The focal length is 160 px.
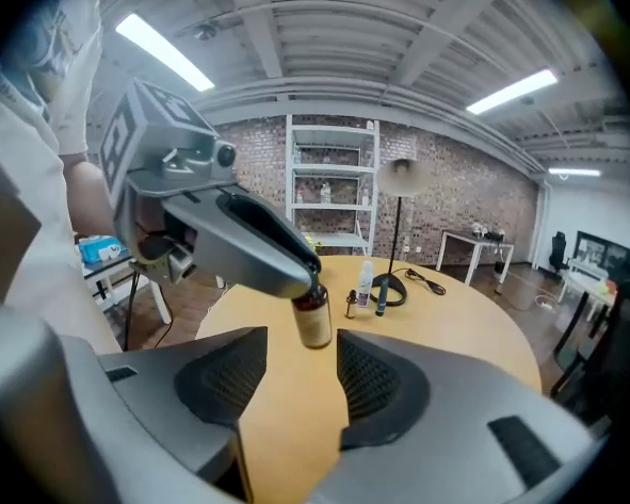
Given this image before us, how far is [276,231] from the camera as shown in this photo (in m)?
0.143

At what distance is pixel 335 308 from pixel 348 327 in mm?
88

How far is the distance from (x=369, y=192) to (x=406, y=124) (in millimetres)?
1321

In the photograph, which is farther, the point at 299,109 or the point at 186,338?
the point at 299,109

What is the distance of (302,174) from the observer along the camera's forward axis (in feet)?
6.946

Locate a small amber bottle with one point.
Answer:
[315,323]

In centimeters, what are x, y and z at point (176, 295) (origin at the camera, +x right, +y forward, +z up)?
(-177.7, 162.5, -57.3)

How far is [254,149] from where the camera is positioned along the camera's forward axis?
2091 mm

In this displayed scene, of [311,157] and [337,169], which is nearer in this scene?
[337,169]

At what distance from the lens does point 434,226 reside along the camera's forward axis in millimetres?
2408

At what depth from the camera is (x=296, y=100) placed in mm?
1851

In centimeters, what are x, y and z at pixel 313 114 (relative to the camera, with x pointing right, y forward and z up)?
(0.8, 194.6, 203.8)

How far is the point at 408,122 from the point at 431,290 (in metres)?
2.790

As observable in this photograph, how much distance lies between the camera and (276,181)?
2244 mm

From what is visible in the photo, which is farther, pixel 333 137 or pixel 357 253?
pixel 357 253

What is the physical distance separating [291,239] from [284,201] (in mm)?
2349

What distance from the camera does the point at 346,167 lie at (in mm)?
1577

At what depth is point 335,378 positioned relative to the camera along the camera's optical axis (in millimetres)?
256
